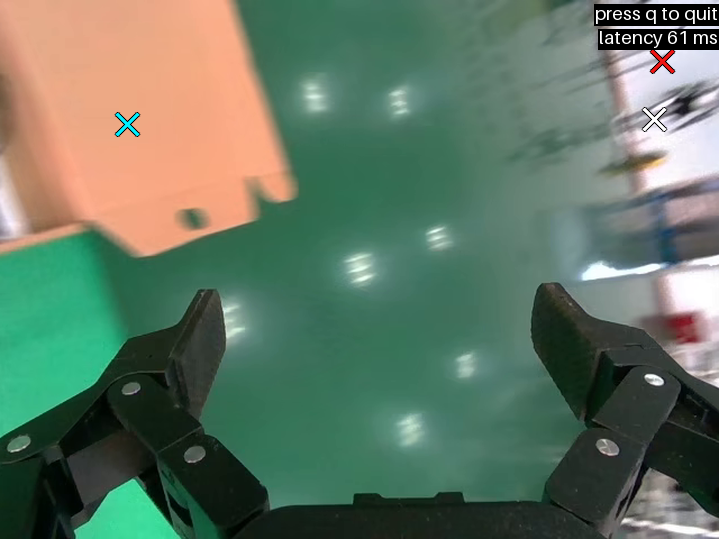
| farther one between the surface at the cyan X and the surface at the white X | surface at the white X |
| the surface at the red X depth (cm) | 436.9 |
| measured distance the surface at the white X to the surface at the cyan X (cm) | 511.1 |
